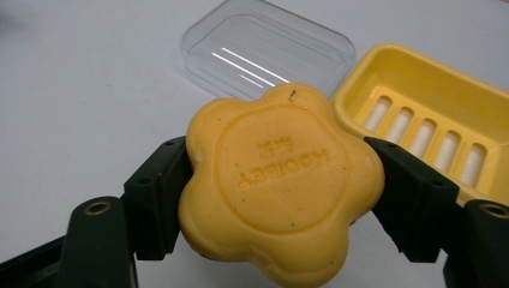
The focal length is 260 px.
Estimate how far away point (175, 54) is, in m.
0.230
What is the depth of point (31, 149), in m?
0.181
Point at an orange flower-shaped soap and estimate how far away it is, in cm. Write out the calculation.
Pixel: (287, 181)
Endpoints: (188, 146), (365, 211)
Size in the image = √((365 − 188)² + (211 − 146)²) = 189 px
Real size ≈ 5.1 cm
Distance = focal length × real size / size in the image = 260 × 5.1 / 189 = 7.0 cm
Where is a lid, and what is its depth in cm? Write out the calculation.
Pixel: (255, 48)
Endpoints: (183, 49), (353, 49)
Size in the image = 353 − 183 = 170 px
Real size ≈ 15.5 cm
Distance = focal length × real size / size in the image = 260 × 15.5 / 170 = 23.7 cm
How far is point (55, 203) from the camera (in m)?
0.163
